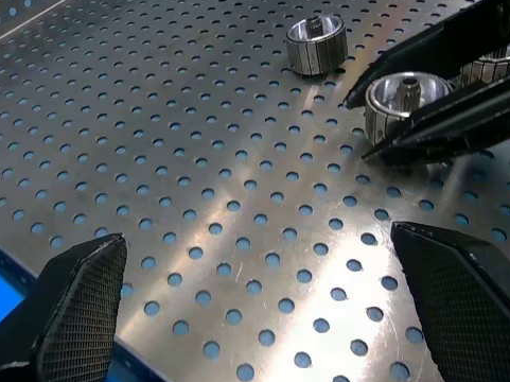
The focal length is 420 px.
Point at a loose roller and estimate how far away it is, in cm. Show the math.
Pixel: (317, 40)
Edges: (312, 17), (321, 76)
Apparent size = √((321 - 312)² + (76 - 17)²) = 60 px
True size ≈ 3.7 cm
Distance = focal length × true size / apparent size = 420 × 3.7 / 60 = 25.9 cm
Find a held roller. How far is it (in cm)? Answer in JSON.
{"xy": [406, 98], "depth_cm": 18.1}
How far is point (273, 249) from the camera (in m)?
0.187
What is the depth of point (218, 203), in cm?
20.8
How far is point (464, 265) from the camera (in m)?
0.075
